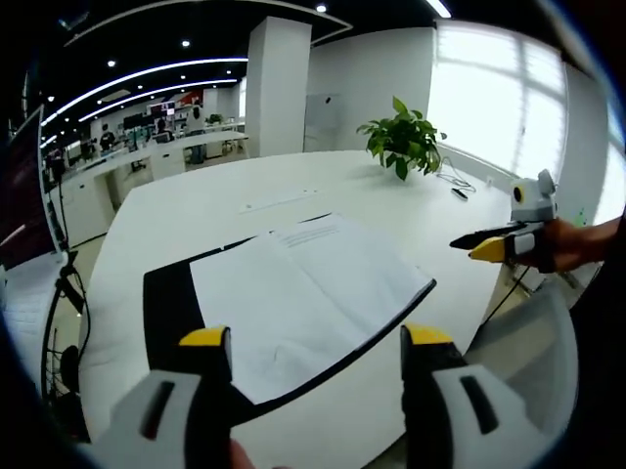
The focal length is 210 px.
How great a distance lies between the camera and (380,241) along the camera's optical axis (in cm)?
44.7

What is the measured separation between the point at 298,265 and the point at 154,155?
226.3 cm

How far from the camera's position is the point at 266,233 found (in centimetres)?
44.2

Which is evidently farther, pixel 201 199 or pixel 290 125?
pixel 290 125

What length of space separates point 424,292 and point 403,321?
86 millimetres

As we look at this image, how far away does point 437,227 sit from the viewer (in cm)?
53.8

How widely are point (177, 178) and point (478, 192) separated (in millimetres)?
1674

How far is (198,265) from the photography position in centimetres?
34.9

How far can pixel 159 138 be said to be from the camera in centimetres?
264.1

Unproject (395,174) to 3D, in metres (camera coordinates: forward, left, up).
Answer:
(0.843, -0.356, 0.268)

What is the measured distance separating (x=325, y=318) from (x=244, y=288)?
13.8cm

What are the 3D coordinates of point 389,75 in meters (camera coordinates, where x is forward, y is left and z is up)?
(2.010, -0.989, 2.122)

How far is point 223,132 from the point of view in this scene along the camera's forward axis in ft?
8.505

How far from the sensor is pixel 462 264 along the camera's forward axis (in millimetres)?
398

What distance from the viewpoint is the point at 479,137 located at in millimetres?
1542

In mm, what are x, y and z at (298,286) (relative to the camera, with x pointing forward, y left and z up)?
(322, 27, -84)

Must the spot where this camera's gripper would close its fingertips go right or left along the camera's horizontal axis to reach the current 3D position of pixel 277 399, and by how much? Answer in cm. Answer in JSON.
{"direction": "left", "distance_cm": 4.7}

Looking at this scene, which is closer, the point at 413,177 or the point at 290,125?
the point at 413,177

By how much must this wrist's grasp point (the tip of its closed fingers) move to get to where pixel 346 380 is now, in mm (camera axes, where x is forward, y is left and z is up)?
(87, -34, -119)

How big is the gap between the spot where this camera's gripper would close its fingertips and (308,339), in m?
0.152

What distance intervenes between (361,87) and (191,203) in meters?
2.945

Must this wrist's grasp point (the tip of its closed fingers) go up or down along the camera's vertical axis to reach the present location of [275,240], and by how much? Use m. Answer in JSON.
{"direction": "up", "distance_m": 0.046}

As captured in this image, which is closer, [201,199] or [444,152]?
[201,199]

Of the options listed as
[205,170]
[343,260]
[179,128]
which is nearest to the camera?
[343,260]

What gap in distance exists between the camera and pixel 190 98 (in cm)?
490.9

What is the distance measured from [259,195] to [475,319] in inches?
25.64

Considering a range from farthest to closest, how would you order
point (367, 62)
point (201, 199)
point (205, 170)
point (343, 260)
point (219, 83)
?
1. point (219, 83)
2. point (367, 62)
3. point (205, 170)
4. point (201, 199)
5. point (343, 260)
